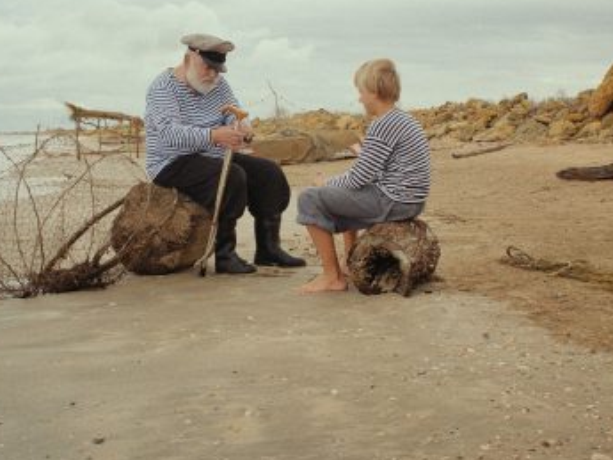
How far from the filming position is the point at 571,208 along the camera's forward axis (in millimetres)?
9818

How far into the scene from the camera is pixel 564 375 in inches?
151

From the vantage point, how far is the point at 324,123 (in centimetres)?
2911

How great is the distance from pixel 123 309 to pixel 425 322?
6.01ft

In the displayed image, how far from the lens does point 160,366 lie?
163 inches

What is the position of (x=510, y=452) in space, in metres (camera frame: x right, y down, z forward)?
(0.64, 0.69, 3.03)

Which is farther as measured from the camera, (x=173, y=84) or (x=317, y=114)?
(x=317, y=114)

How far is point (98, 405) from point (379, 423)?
1.08 m

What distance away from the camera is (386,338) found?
178 inches

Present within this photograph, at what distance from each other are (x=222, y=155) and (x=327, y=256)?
1.39 metres

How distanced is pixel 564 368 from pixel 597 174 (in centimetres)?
780

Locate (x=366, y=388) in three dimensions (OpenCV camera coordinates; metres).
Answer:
(0.23, 0.61, 3.72)

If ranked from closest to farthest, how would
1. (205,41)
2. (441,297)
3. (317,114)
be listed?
(441,297)
(205,41)
(317,114)

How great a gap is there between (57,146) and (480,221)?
4.11 m

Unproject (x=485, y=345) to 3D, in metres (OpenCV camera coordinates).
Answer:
(0.80, 0.51, 4.31)

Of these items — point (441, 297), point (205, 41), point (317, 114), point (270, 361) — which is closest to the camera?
point (270, 361)

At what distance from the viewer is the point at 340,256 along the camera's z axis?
24.2 feet

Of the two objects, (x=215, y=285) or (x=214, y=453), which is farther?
(x=215, y=285)

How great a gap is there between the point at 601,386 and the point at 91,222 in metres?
3.89

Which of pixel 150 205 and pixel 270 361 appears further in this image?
pixel 150 205

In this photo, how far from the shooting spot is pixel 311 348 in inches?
171

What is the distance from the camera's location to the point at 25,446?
3213 mm

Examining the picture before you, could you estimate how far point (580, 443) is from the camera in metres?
3.10
